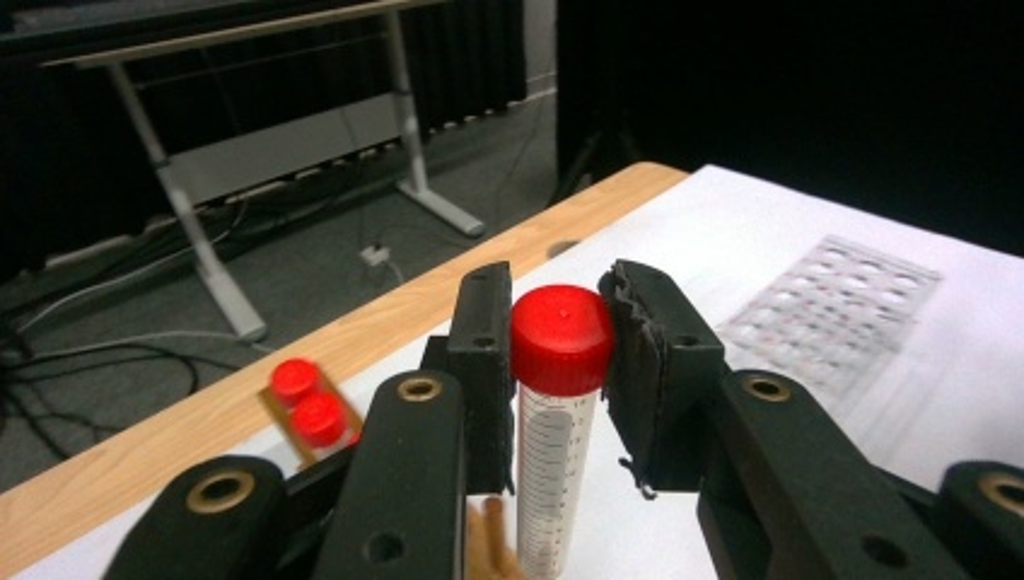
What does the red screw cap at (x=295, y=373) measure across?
Approximately 1.8 cm.
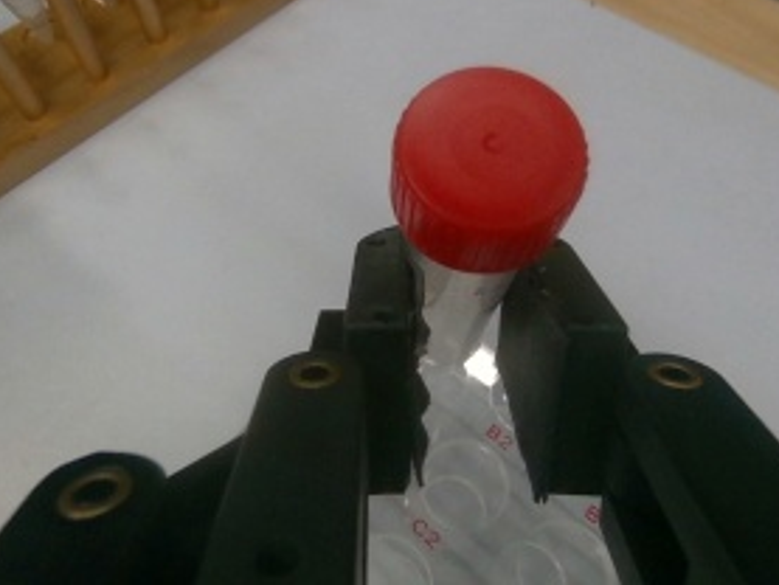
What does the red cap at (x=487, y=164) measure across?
Approximately 1.6 cm.
